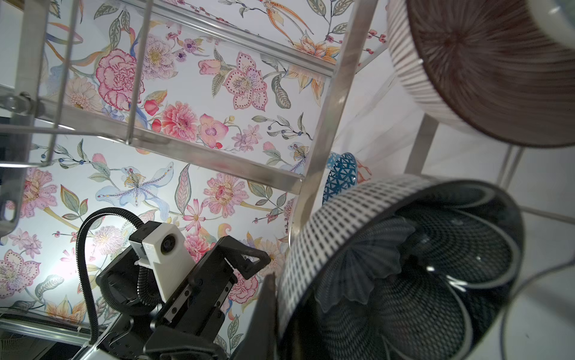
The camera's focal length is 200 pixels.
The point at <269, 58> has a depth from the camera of 65.2 cm.
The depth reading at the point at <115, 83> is 62.5 cm.
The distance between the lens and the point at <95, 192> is 65.5 cm.
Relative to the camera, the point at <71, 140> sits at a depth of 63.3 cm.
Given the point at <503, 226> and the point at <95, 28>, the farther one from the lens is the point at <95, 28>.
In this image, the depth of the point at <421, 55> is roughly 7.1 cm.
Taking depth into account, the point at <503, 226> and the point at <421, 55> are 7.0 cm apart.
